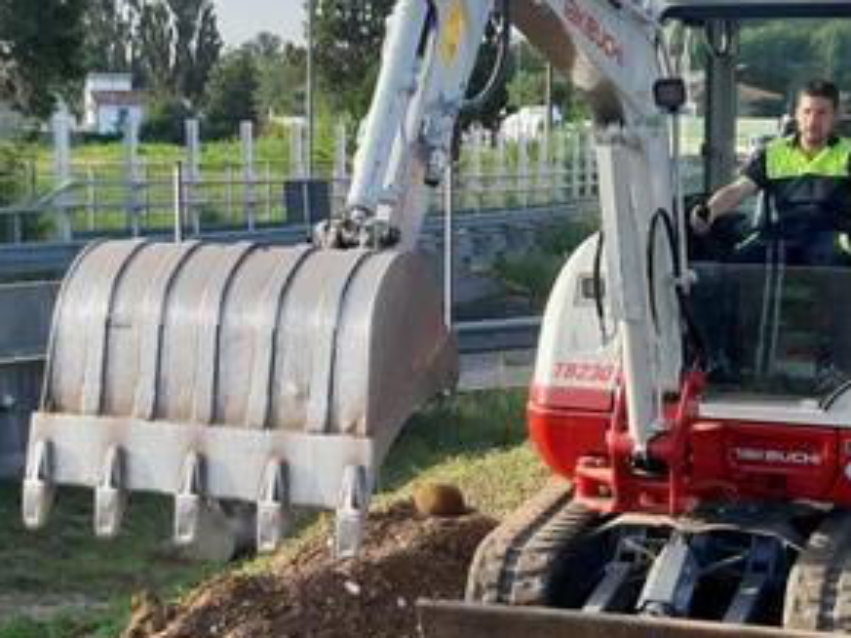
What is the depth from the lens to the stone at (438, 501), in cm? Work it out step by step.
Opposite edges: (414, 501), (467, 501)
Real size across the line of sight ~ 32.9 cm
Size in pixels = 467 - 414 = 53 px
Focal length ~ 1920 px
Distance from the camera = focal length * real size / size in pixels = 1920 * 32.9 / 53 = 1191.8 cm
